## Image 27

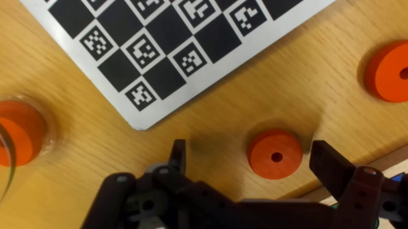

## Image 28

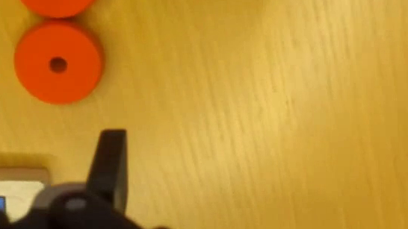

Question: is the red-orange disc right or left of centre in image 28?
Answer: left

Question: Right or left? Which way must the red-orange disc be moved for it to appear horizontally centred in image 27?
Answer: left

